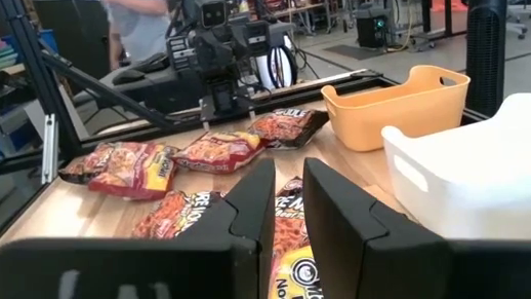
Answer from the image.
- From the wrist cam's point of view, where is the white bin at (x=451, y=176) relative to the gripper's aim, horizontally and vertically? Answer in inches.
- Relative to where the gripper currently aims, the white bin lies 5.8 inches to the right and 3.4 inches down.
